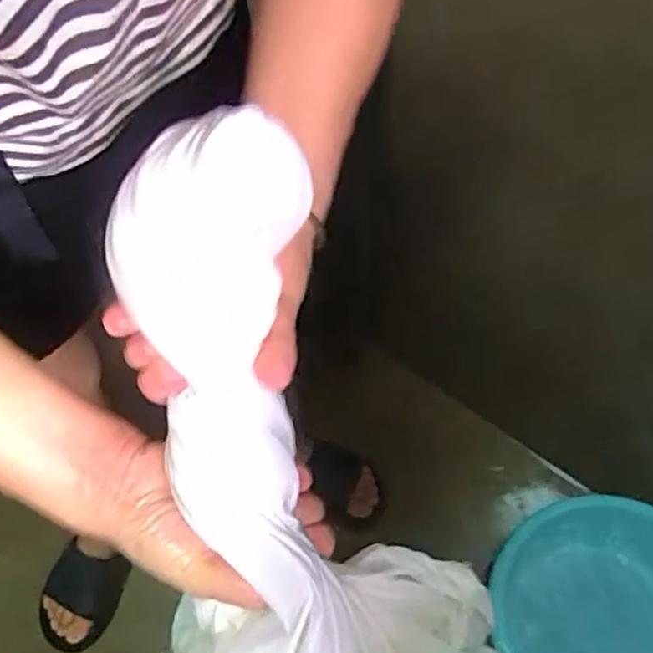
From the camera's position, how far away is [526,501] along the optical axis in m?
1.203

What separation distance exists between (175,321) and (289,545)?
0.118m

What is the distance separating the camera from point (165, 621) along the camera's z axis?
1.042 metres

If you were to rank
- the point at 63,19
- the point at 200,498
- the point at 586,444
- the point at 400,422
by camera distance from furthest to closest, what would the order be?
the point at 400,422, the point at 586,444, the point at 200,498, the point at 63,19

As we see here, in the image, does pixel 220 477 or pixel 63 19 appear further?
pixel 220 477

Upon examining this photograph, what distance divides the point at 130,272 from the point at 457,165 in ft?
3.836

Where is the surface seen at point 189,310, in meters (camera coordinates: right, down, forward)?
(-0.061, -0.005, 0.293)

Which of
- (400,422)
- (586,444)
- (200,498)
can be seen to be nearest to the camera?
(200,498)

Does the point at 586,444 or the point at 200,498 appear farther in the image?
the point at 586,444

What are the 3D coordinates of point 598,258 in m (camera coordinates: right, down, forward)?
(0.456, -0.106, 1.110)

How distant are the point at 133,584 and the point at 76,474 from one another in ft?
2.843

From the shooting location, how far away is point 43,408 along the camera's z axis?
0.331 metres

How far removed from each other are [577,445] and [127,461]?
3.461ft

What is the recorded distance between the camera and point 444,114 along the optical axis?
54.09 inches

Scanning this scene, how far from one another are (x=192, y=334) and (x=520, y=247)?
110.3 centimetres

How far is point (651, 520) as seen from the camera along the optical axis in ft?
3.161

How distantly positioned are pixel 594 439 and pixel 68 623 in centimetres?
95.1

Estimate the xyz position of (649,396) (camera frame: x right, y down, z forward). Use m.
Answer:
(0.514, 0.117, 1.027)

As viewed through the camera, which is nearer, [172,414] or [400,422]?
[172,414]

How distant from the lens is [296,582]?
294mm

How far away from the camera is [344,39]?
1.211 ft

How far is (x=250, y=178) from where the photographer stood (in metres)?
0.269

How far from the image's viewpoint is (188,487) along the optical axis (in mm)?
302
